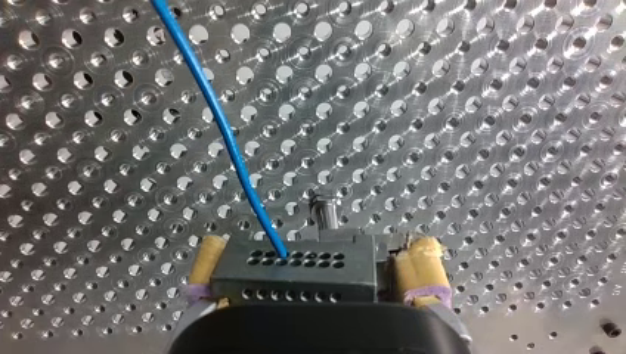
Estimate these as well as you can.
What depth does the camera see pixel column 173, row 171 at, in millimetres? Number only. 249
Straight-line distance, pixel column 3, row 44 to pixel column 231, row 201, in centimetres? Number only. 13.4
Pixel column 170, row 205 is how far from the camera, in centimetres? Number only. 25.9
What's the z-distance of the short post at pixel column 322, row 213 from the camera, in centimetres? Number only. 25.7
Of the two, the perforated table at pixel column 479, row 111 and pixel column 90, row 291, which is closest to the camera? perforated table at pixel column 479, row 111
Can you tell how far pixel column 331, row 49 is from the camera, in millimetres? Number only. 220
